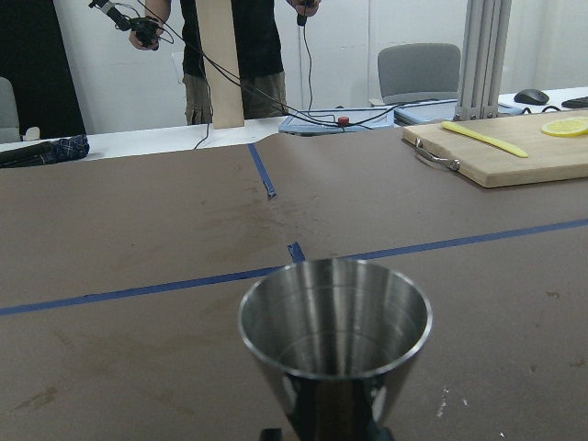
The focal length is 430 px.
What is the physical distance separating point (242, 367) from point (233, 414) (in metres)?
0.03

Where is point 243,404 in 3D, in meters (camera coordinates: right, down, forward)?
(-0.027, 0.096, 0.226)

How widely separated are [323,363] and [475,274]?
202mm

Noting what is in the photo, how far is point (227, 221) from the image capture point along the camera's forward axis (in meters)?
0.44

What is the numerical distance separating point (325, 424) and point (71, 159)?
1.09 meters

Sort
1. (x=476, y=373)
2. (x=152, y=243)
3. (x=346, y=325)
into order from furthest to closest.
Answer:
(x=152, y=243) → (x=476, y=373) → (x=346, y=325)

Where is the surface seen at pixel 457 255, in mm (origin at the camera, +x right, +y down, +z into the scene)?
(133, 27, 349)

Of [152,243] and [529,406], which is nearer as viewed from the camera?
[529,406]

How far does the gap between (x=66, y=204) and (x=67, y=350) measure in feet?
0.93

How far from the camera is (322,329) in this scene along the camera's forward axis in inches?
6.46

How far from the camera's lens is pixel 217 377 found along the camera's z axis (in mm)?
244

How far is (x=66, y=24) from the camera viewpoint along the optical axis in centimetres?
214.4

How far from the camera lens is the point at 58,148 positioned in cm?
101.2

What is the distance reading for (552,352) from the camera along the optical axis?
24.6 cm

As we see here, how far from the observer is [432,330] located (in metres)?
0.27

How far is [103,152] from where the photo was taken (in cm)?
110.5

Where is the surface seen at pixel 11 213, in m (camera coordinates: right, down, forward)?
(-0.324, -0.011, 0.488)

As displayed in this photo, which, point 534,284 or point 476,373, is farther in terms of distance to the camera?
point 534,284

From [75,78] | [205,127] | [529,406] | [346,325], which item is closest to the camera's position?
[346,325]

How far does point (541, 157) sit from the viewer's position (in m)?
0.51

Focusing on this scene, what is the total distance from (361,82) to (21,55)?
1828 mm

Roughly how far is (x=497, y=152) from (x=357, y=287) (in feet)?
1.48

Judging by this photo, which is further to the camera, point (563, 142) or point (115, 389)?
point (563, 142)
